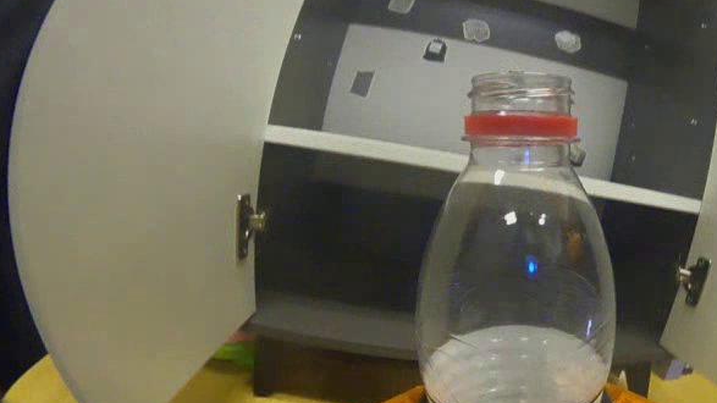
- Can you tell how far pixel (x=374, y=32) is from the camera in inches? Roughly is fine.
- ~23 in
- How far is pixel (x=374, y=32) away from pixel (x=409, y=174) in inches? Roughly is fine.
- ~10 in
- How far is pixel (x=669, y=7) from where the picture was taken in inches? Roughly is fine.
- ~15 in
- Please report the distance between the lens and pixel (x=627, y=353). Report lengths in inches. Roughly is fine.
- ~13 in
